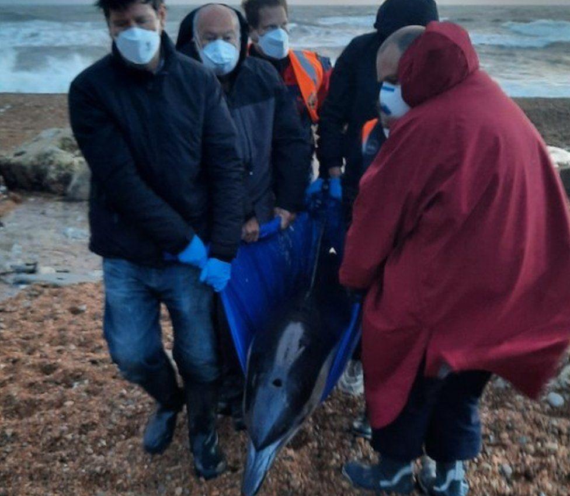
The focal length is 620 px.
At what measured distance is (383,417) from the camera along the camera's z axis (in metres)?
2.17

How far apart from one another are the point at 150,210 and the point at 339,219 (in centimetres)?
108

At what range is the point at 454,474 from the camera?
7.96ft

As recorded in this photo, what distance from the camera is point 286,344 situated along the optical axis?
2.39 m

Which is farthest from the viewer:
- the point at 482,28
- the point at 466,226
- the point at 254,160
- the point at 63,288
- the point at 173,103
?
the point at 482,28

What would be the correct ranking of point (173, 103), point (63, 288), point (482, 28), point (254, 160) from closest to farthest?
point (173, 103), point (254, 160), point (63, 288), point (482, 28)

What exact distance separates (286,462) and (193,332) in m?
0.73

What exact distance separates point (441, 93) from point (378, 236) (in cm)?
47

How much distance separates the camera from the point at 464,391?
7.22 feet

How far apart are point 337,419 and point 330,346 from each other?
0.64 m

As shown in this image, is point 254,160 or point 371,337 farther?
point 254,160

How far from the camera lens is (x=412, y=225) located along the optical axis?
6.31 feet

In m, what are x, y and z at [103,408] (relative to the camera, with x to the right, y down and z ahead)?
(-0.90, 0.79, 3.07)

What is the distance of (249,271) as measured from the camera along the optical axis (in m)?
2.75

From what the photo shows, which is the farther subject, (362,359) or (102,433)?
(102,433)

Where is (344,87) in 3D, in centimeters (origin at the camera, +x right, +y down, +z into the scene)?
(31, -83, 323)

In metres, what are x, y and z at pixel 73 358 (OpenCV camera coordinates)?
(-1.20, 0.63, 3.54)

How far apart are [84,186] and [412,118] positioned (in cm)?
537

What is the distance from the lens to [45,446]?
2.81 metres

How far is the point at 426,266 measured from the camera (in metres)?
1.92

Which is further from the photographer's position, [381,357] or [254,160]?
[254,160]

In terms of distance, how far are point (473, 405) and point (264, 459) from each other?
2.55 ft

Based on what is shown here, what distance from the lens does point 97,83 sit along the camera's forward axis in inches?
83.5
